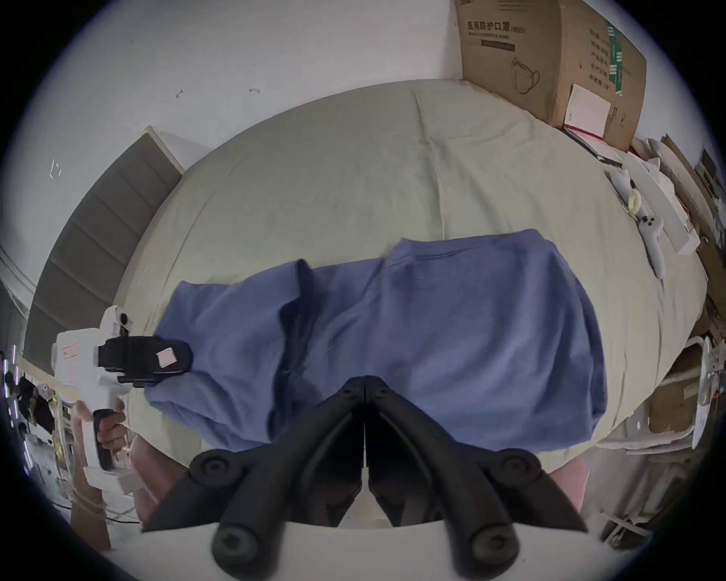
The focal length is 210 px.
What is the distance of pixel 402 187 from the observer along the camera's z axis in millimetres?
252

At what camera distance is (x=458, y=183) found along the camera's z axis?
23.7 centimetres

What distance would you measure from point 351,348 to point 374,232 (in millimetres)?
128

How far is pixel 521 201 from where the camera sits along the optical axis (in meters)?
0.206

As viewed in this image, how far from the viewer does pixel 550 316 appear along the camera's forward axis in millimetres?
135

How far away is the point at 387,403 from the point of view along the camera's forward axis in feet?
0.252

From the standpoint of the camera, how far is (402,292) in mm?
178

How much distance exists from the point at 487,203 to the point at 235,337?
0.995ft

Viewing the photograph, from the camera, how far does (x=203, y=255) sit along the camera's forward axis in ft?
0.966

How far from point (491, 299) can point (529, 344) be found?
0.163ft

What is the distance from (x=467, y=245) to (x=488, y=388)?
0.128 m

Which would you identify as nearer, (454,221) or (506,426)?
(506,426)

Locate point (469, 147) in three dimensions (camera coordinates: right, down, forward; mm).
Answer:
(175, -234, 273)

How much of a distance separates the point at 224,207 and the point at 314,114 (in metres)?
0.450

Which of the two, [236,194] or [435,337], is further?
[236,194]

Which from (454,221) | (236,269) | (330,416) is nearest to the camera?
(330,416)

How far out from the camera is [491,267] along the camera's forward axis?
0.168 meters

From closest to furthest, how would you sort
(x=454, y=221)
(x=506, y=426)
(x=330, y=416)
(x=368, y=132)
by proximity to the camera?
1. (x=330, y=416)
2. (x=506, y=426)
3. (x=454, y=221)
4. (x=368, y=132)

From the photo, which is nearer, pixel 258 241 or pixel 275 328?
pixel 275 328

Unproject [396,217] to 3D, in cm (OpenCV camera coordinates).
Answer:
(3.8, -8.3, 23.1)

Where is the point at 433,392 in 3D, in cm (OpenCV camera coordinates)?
(5.0, 7.3, 13.8)

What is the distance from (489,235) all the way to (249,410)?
0.275 metres

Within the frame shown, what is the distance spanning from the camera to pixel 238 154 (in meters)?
0.517
